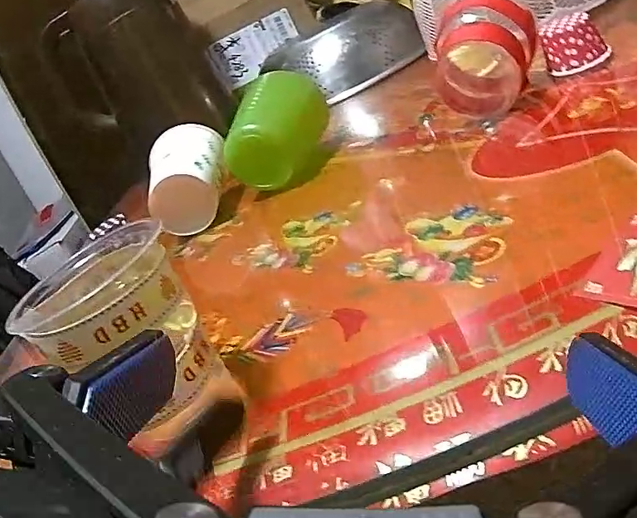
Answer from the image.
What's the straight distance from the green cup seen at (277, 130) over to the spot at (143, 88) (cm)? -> 35.0 cm
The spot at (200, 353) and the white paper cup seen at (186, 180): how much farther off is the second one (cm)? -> 20.0 cm
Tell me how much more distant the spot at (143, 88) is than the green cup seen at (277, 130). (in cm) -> 27.7 cm
